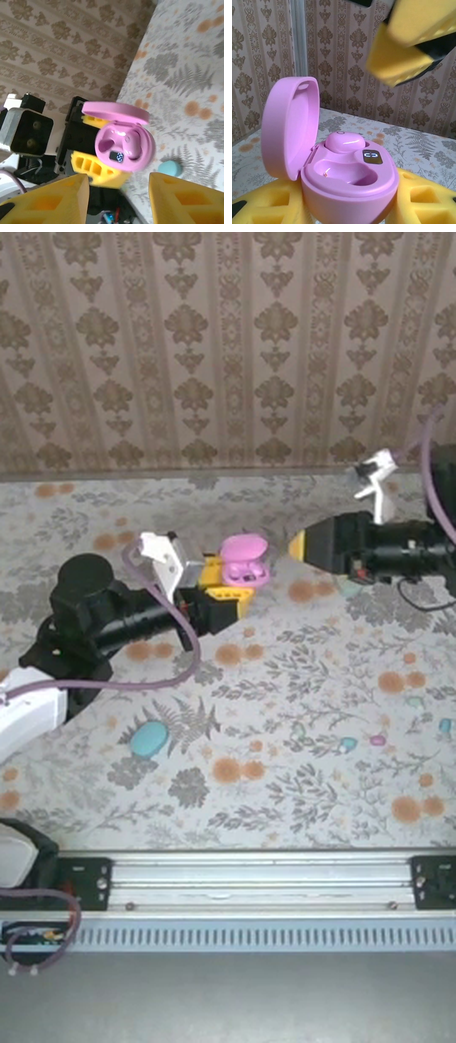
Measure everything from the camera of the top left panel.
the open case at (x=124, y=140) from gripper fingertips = 5.6 cm
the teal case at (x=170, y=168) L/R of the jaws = Right
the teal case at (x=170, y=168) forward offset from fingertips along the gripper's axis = 27.0 cm
